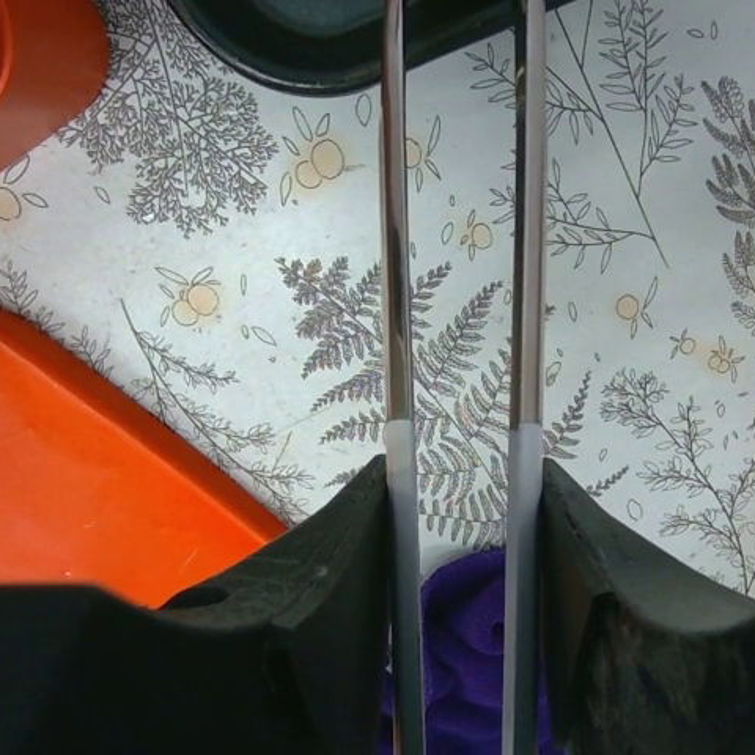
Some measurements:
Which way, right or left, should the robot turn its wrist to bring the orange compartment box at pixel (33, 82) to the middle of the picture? Left
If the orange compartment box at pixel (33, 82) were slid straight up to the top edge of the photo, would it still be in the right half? No
